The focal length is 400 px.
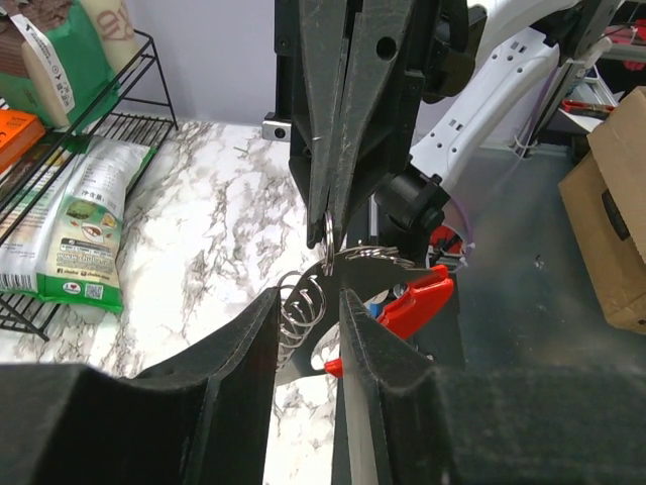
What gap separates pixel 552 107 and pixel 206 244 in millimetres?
642

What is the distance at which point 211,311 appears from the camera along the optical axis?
0.52 m

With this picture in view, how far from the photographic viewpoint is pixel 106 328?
1.607 feet

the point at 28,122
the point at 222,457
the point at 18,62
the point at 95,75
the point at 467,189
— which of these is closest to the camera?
the point at 222,457

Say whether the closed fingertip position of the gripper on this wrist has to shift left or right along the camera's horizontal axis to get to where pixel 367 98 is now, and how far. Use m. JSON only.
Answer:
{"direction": "right", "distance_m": 0.023}

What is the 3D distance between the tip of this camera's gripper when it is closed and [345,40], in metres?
0.10

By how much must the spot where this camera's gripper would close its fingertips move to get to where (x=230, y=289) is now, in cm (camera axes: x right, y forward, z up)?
(-12.3, 38.9, -3.9)

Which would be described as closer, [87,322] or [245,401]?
[245,401]

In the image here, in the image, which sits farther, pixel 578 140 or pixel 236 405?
pixel 578 140

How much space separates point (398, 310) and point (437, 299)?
0.02 meters

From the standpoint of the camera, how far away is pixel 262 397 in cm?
10.4

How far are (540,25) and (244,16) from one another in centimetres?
44.9

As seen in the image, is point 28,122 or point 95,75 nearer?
point 28,122

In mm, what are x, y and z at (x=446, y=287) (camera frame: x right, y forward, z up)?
(56, 184, -19)

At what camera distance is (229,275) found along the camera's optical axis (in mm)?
552

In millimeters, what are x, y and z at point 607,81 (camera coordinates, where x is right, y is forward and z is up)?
(786, 1091, 463)

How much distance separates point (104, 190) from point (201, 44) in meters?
0.34

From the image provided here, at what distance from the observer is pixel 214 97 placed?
2.518ft

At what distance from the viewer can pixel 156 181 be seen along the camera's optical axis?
649mm

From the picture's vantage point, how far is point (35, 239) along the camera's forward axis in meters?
0.45

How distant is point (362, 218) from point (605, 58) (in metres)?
0.95

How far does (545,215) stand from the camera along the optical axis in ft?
2.20

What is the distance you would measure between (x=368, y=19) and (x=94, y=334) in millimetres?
489

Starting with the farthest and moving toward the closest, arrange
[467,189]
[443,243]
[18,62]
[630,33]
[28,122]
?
[630,33] → [467,189] → [443,243] → [28,122] → [18,62]

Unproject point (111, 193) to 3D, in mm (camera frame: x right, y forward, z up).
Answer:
(-281, 516, 71)

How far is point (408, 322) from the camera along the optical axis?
0.627 feet

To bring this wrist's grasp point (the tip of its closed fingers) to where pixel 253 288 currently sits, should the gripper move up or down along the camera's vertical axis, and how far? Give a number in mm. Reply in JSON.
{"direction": "down", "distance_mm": 38}
